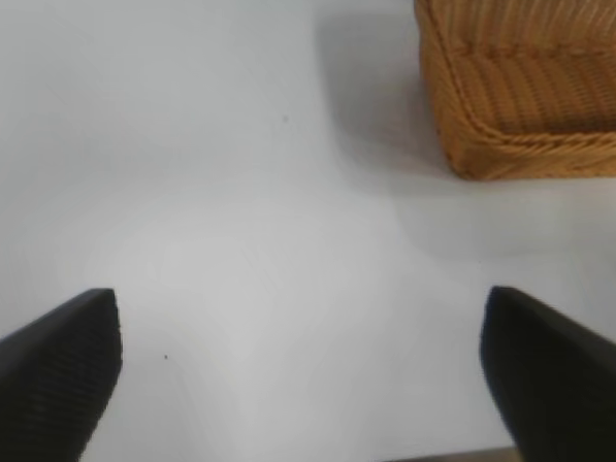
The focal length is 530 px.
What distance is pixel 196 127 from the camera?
387 mm

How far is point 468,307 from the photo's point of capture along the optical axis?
357 mm

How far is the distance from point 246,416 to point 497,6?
0.355 meters

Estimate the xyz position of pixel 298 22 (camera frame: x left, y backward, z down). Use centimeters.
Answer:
(0.8, -43.4, -17.1)

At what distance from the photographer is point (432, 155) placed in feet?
1.307

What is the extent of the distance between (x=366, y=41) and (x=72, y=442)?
15.50 inches

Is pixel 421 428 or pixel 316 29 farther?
pixel 316 29

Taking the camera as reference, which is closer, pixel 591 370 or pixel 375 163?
pixel 591 370

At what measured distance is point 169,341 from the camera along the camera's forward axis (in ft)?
1.092

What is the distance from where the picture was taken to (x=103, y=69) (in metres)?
0.398

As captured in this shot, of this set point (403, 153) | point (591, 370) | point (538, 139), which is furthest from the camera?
point (403, 153)

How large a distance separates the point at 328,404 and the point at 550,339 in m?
0.248

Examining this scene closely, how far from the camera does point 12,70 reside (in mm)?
391

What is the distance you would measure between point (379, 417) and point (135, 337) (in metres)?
0.156

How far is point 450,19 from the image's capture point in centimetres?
42.2

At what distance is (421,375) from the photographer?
1.113 feet

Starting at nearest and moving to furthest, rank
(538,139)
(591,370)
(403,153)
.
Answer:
1. (591,370)
2. (538,139)
3. (403,153)

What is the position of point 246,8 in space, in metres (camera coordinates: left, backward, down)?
(0.051, -0.433, -0.182)

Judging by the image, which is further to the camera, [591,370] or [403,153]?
[403,153]

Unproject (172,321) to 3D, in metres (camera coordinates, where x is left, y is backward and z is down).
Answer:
(0.085, -0.337, 0.056)

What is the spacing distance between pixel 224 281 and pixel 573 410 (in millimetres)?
277

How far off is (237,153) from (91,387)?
287mm

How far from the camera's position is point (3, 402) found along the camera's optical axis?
8.0 cm
